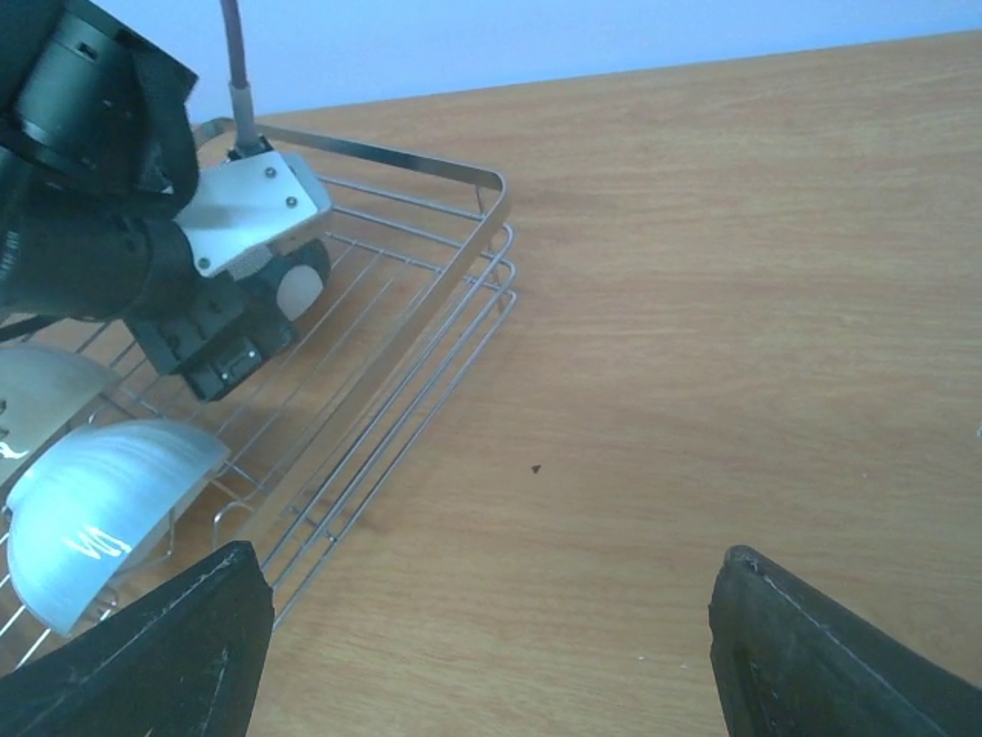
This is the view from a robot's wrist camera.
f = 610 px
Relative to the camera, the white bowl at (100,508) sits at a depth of 27.1 cm.
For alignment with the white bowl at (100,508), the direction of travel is left.
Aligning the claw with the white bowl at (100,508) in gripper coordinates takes 17.7 cm left and 10.5 cm down.
